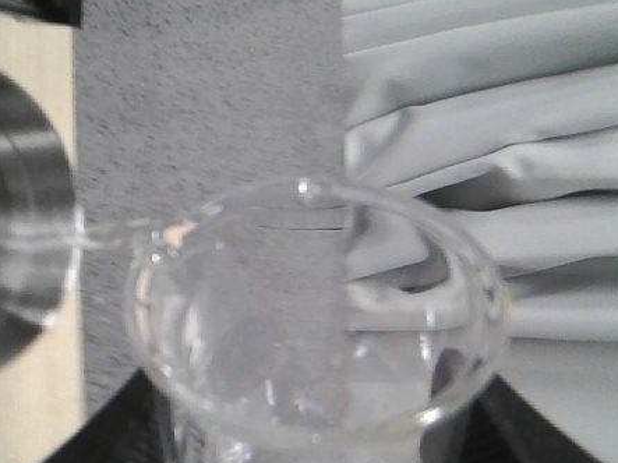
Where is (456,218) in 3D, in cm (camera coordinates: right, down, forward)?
(11.4, -1.0, 52.6)

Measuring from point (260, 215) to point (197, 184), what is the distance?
287 millimetres

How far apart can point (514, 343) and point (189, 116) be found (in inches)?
12.94

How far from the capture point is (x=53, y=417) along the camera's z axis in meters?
0.26

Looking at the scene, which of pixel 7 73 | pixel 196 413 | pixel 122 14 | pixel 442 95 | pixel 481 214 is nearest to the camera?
pixel 196 413

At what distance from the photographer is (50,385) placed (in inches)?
10.23

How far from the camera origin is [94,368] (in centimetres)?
30.5

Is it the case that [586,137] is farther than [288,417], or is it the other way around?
[586,137]

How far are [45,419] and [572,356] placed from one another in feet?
1.34

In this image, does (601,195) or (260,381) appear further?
(601,195)

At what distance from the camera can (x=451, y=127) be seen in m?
0.53

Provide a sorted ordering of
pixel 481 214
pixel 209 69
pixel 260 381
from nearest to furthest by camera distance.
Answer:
pixel 260 381, pixel 209 69, pixel 481 214

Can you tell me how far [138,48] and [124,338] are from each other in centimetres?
14.1

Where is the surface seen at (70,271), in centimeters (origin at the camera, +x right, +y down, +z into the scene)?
(-4.0, 0.7, 11.6)

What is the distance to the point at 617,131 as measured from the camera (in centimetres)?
46.4

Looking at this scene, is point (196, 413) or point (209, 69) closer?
point (196, 413)

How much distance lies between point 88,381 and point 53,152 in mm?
212

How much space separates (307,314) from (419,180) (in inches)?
16.78

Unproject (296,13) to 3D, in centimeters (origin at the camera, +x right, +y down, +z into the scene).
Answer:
(-0.9, -15.9, 49.4)

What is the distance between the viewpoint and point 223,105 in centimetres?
40.5

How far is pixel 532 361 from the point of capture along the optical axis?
0.54 meters

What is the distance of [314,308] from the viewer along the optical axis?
0.12 meters

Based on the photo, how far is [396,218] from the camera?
0.409ft
